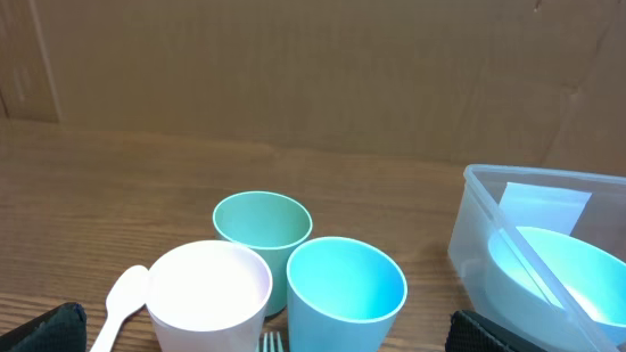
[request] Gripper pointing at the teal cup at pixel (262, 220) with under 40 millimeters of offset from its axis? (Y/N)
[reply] N
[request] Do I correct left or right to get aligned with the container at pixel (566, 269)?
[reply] right
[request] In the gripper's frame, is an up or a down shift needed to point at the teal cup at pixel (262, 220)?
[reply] down
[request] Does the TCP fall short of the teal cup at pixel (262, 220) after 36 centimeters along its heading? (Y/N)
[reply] N
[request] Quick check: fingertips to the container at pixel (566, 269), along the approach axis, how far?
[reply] 20.1 centimeters
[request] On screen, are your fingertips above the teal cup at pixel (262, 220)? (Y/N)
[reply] N
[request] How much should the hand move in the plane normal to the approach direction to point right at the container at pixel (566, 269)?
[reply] right: 27.3 centimeters and down: 14.1 centimeters
